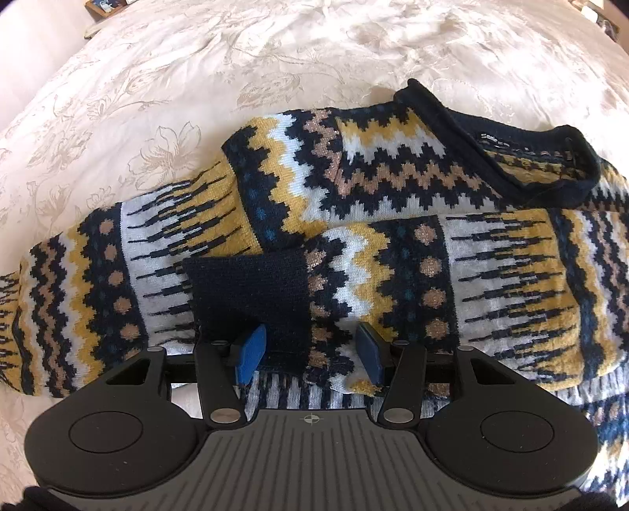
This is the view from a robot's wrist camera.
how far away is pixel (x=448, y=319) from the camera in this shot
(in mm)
about 126 mm
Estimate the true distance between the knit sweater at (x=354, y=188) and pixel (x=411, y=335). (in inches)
about 3.2 in
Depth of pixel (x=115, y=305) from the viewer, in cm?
about 14.0 cm
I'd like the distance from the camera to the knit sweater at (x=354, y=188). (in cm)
about 15.4 cm
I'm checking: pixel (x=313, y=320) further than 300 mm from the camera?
no
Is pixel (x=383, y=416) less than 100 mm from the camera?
yes
